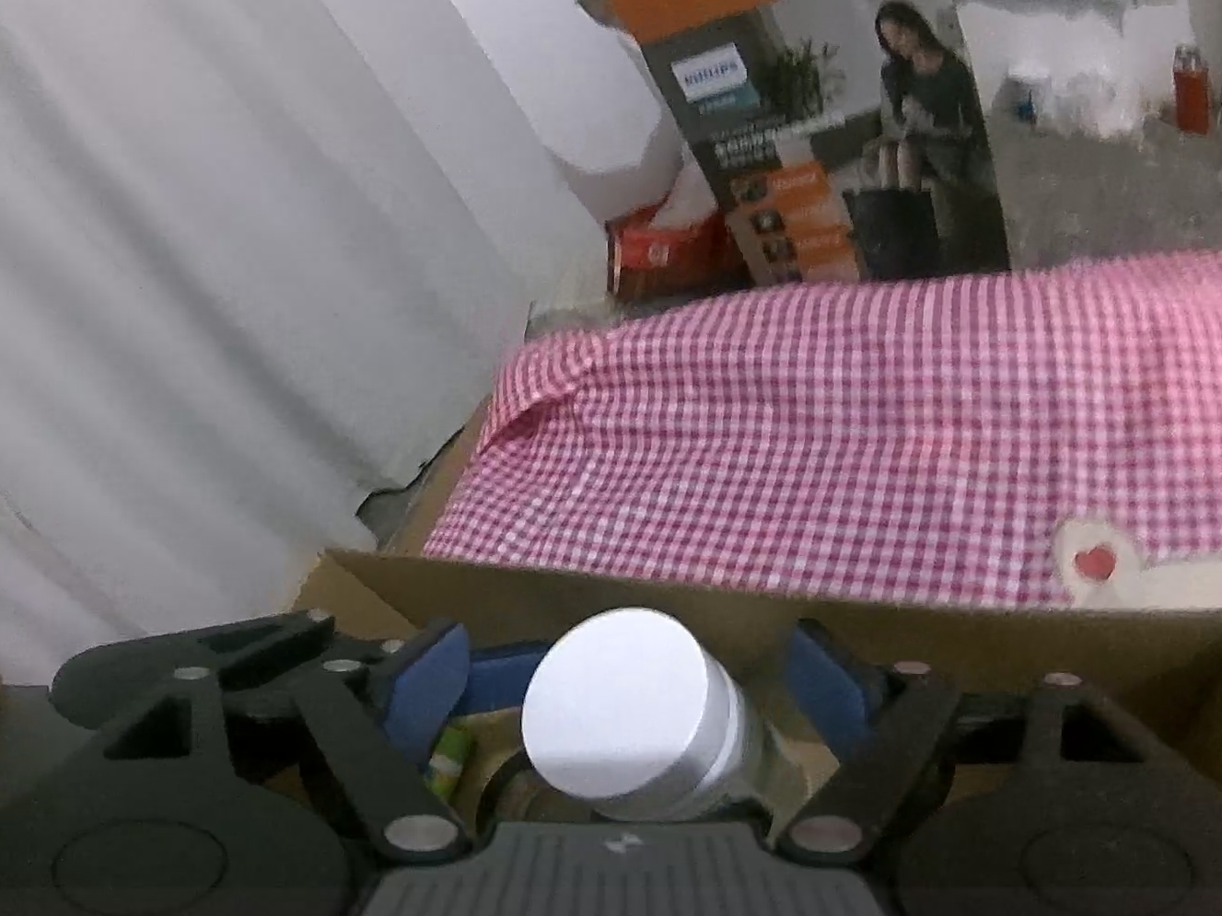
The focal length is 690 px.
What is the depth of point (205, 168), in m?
0.90
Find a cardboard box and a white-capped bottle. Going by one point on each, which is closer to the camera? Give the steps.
Cardboard box: pixel (1029, 645), depth ≈ 13.2 cm
White-capped bottle: pixel (629, 724), depth ≈ 15.9 cm
Compare the depths: 13.2 < 15.9
Closer to the camera: cardboard box
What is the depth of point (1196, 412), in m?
0.22
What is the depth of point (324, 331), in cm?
111.8
